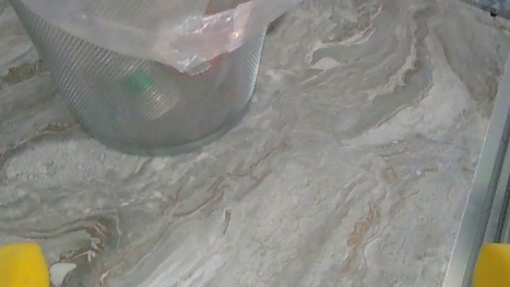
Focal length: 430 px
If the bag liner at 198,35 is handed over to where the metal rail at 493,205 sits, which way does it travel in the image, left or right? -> right
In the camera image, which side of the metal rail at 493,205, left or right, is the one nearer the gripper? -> left
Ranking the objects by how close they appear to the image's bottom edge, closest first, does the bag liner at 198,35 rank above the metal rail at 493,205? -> no
